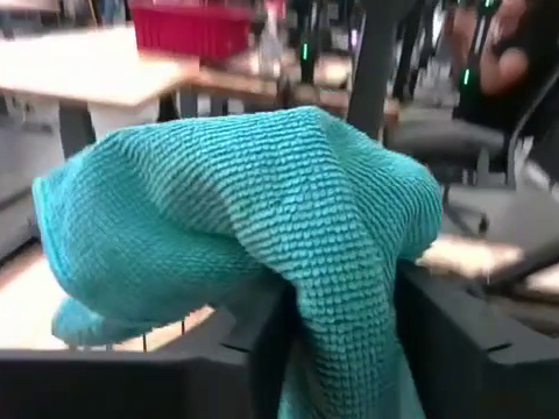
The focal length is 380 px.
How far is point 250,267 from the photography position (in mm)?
95

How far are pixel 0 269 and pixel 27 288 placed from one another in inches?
1.97

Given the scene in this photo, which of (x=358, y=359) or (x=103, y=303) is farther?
(x=103, y=303)

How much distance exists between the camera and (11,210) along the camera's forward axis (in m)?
2.05

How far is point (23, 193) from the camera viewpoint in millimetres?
2187

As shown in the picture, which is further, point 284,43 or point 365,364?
point 284,43

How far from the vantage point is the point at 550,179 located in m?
2.96

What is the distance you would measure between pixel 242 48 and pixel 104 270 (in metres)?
1.89

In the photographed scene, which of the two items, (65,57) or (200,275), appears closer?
(200,275)

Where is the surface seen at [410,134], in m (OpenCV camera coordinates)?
(0.598, -0.343, 1.673)

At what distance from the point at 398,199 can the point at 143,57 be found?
175.2 centimetres

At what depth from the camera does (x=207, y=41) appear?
5.294 feet

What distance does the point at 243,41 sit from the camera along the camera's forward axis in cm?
181.2

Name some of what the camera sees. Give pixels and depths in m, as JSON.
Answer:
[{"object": "teal towel", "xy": [242, 210], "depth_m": 0.088}]

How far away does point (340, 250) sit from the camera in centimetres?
8.2

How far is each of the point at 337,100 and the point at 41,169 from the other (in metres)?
2.00

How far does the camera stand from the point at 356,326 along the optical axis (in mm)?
82

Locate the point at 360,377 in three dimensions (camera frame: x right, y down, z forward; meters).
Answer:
(0.018, 0.038, 0.082)
